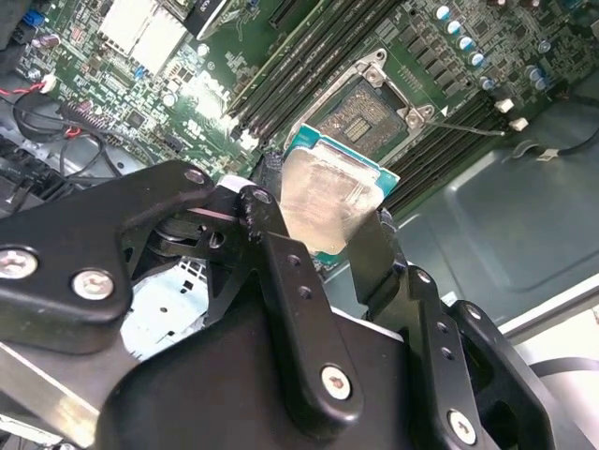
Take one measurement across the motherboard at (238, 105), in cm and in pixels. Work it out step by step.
Real size ≈ 36.1 cm
Edge pixels: (70, 105), (547, 105)
Apparent size = 547 − 70 = 477 px
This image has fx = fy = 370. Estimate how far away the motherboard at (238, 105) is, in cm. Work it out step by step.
Distance = focal length × real size / apparent size = 370 × 36.1 / 477 = 28.0 cm
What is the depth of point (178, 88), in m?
0.275
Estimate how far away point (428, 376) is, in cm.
7.5
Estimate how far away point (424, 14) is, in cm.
24.3
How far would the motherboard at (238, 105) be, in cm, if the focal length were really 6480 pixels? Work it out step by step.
Distance = focal length × real size / apparent size = 6480 × 36.1 / 477 = 490.4 cm
